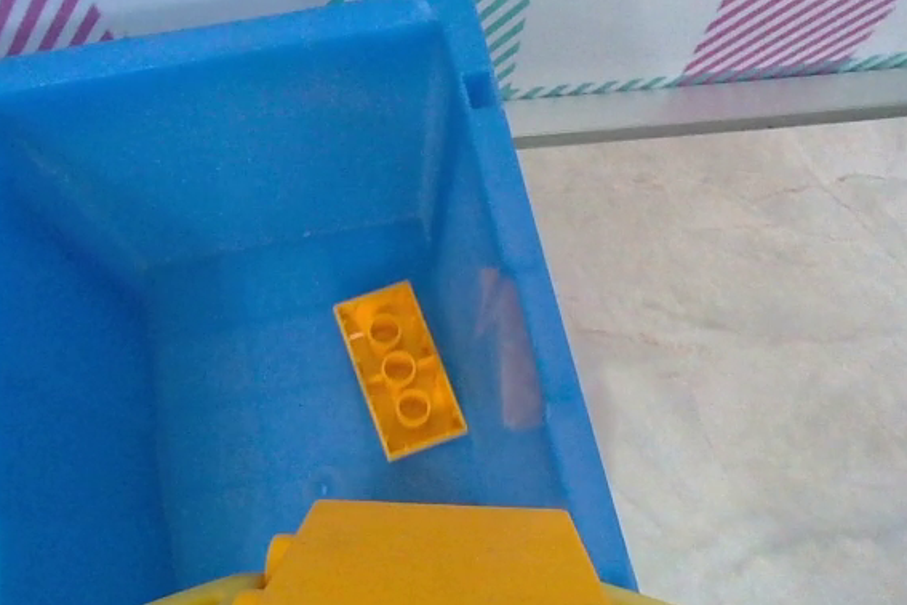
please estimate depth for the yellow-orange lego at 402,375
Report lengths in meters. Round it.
0.24
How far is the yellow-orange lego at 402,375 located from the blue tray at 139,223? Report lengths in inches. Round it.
5
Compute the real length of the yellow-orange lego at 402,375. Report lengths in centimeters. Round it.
6
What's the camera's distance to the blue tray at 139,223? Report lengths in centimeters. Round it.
24
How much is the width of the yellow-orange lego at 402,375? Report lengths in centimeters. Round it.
3
